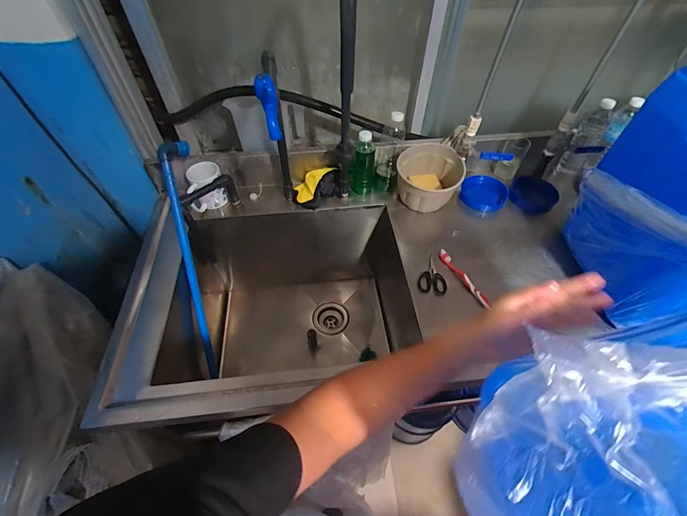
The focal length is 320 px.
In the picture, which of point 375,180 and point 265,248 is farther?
point 265,248

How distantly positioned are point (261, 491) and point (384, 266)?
95.9 centimetres

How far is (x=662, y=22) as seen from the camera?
100.2 centimetres

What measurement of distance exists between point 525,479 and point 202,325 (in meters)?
0.82

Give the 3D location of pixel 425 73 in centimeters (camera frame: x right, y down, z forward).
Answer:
(21.3, -47.7, 83.2)

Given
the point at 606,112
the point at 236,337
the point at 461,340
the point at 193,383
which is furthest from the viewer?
the point at 236,337

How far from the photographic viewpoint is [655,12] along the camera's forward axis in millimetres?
1000

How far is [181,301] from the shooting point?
756 millimetres

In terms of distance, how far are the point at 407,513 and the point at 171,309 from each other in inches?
46.51

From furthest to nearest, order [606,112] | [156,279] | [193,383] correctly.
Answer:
[606,112] > [156,279] > [193,383]

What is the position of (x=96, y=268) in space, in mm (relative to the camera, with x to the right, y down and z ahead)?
(-649, 28, 846)

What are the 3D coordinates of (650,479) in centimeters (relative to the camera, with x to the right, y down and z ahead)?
(15.2, 10.9, 16.0)

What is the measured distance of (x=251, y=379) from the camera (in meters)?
0.60

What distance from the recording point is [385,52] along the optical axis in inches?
32.53

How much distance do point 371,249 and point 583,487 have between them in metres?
0.99

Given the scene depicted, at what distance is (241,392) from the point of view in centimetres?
58.8

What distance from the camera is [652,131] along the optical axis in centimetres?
56.1

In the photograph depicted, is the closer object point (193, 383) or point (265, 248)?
point (193, 383)

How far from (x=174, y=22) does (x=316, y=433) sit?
92.2 cm

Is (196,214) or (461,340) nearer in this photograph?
(461,340)

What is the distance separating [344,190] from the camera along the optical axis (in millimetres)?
894

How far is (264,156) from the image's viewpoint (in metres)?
0.88

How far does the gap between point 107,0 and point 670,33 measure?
1581 mm
